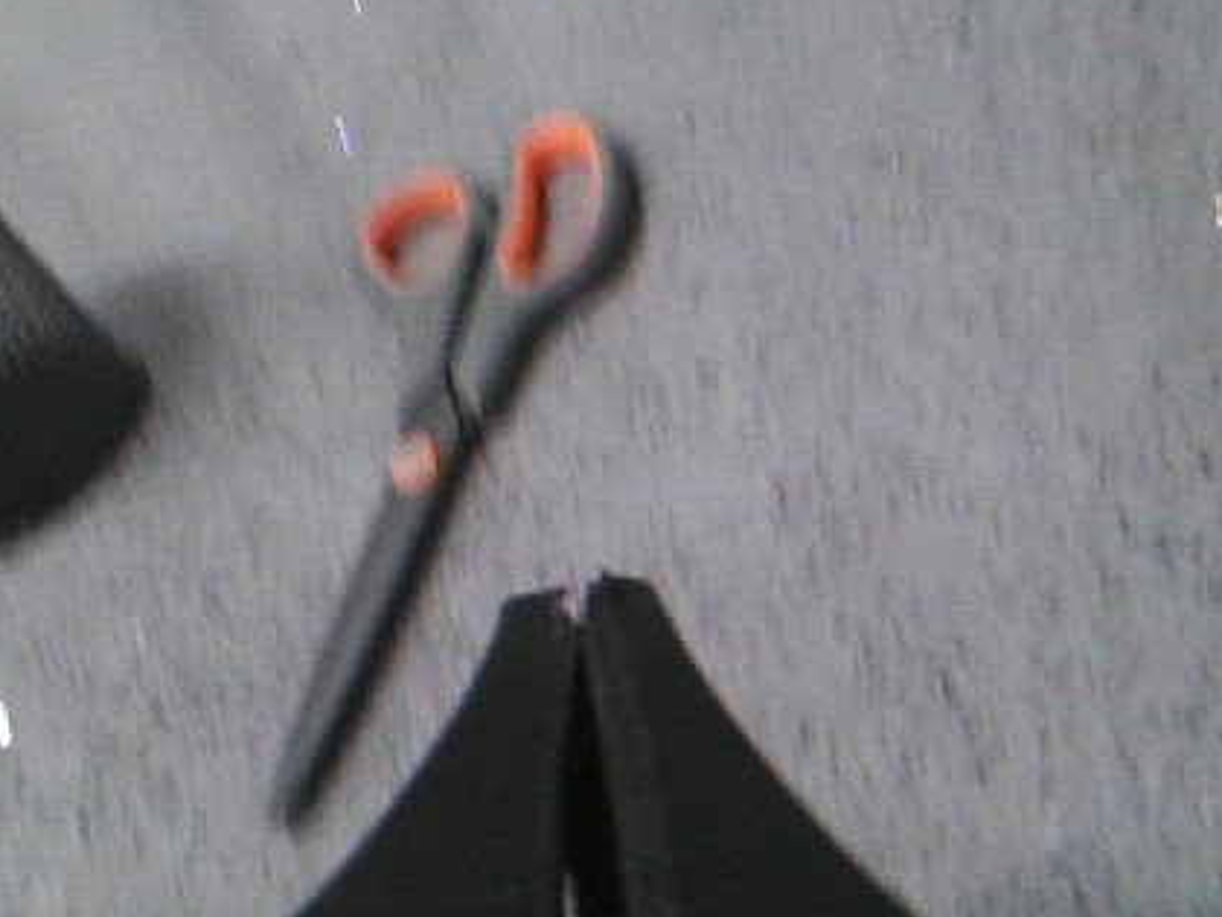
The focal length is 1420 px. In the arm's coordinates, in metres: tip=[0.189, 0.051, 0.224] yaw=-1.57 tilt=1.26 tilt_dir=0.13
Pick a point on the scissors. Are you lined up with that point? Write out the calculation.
Scissors: pixel (478, 278)
Going straight down, the gripper lands: below the picture
Gap right in the picture ≈ -0.070 m
Gap up in the picture ≈ 0.203 m
Picture right, in the arm's axes = (cos(yaw), sin(yaw)) = (cos(-1.57), sin(-1.57)) = (0.001, -1.000)
Picture up, in the arm's axes = (-sin(yaw), cos(yaw)) = (1.000, 0.001)
Move = gap right × picture right + gap up × picture up = -0.070 × (0.001, -1.000) + 0.203 × (1.000, 0.001) = (0.203, 0.070) m
New position = tip + move = (0.189, 0.051) + (0.203, 0.070) = (0.392, 0.121) m
Length of the move = √(0.203² + 0.070²) = 0.215 m
Lined up (within 0.02 m)? 0.215 ≥ 0.02, so no
